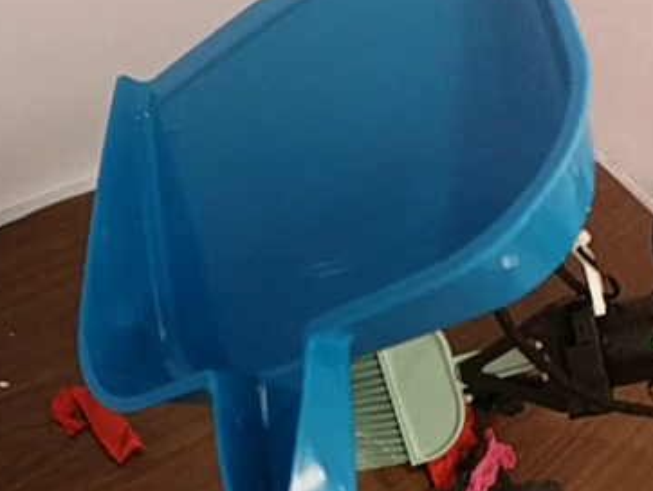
Work out whether the pan at (x=345, y=201) or the point at (x=336, y=416) is the more distant one. Answer: the pan at (x=345, y=201)
Is it the case that the point at (x=392, y=215) is closer to the camera than the point at (x=20, y=148)? Answer yes or no. Answer: yes
How far does the point at (x=354, y=201) lie from the point of view of this shot (cm)? Round it. Answer: 11 centimeters
Camera-to-point at (x=639, y=188) range (cm)? Round it. Answer: 76 centimeters
Does the gap between the lens and the point at (x=244, y=289) exceed 20 centimeters? Answer yes or no. Answer: no
